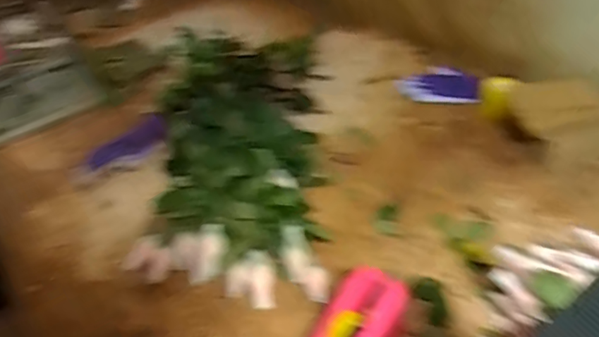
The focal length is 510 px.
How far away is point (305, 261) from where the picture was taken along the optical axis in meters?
0.741

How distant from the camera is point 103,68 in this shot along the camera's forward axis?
1.099 metres

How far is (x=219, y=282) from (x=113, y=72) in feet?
1.969

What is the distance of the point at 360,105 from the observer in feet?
3.465

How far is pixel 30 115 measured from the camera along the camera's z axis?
1.022 metres

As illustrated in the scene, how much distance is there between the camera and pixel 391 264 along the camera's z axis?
752 millimetres

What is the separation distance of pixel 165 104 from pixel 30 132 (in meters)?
0.258

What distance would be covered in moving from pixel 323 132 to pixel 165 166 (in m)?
0.301

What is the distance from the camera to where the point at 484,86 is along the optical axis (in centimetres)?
97.5

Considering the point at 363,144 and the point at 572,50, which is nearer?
the point at 363,144

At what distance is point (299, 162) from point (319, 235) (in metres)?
0.142

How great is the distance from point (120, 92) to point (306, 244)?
573mm

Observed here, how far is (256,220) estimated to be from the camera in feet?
2.461

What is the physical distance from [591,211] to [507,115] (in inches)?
8.24

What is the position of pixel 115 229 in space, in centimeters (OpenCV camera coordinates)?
(-30.0, 9.9, 82.6)

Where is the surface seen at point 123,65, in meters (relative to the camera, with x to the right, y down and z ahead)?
(-0.387, -0.228, 1.117)

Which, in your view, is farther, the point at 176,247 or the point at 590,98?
the point at 590,98

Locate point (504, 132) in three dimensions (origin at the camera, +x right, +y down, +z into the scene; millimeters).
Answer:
(362, -63, 904)

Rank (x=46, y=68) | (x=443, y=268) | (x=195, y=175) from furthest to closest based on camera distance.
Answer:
(x=46, y=68), (x=195, y=175), (x=443, y=268)

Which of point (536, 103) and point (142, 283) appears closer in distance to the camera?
point (142, 283)

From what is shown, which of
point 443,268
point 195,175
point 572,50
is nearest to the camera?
point 443,268

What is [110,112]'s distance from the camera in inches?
41.38

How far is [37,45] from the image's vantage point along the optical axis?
1234 millimetres
